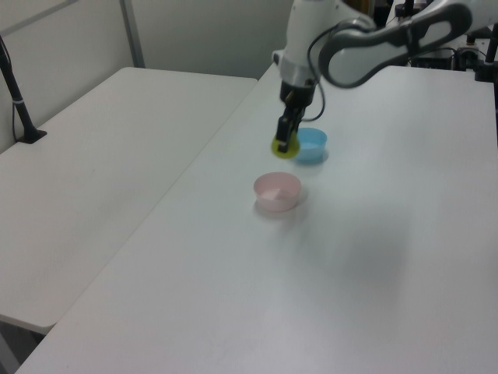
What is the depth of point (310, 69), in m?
0.95
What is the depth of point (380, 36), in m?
0.81
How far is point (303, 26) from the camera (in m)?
0.90
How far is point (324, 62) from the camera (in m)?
0.85
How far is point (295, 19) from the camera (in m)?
0.90
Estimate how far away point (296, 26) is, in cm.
90.7
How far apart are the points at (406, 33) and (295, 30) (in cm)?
21.5
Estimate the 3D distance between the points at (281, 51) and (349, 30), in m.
0.20
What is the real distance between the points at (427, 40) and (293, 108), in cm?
31.2
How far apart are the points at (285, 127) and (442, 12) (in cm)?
37.4
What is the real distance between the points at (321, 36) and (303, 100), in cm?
14.7
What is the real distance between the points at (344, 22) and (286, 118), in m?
0.23
